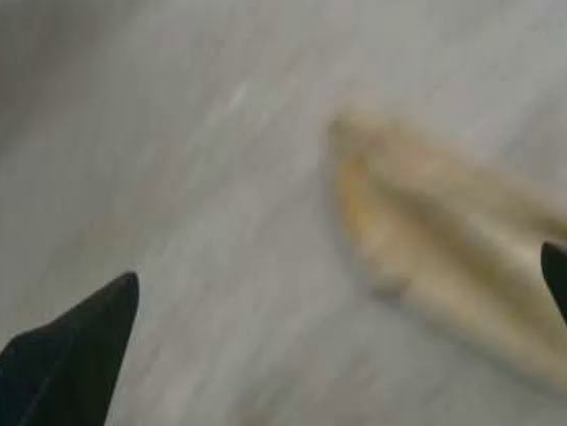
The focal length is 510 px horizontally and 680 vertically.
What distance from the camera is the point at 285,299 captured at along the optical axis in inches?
11.13

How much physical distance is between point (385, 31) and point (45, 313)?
0.282m

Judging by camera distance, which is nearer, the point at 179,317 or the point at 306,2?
the point at 179,317

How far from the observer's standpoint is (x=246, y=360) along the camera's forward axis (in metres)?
0.267

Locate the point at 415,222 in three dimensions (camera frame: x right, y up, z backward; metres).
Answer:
(0.070, -0.004, -0.265)

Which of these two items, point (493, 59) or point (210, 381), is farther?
point (493, 59)

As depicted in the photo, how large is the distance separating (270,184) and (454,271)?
12.6 cm

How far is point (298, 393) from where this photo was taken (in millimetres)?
253

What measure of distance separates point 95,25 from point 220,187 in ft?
0.690

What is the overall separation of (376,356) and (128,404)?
129mm

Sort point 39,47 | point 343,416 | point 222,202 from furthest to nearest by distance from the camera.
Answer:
point 39,47
point 222,202
point 343,416

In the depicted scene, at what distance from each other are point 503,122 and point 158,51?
27.1cm

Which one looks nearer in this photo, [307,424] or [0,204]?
[307,424]

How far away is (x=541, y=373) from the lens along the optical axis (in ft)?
0.769

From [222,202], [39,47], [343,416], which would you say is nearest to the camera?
[343,416]

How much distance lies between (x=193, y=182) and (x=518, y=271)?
0.203 meters

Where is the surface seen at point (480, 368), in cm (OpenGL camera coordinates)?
(9.7, -5.8, -24.6)

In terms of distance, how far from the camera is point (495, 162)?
311 millimetres

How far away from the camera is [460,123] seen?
0.333m

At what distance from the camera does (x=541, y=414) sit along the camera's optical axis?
23.0cm

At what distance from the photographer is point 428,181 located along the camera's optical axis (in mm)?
255

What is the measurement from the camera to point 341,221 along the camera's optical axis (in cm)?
30.5

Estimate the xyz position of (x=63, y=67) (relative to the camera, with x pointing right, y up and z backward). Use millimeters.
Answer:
(-184, 91, -430)
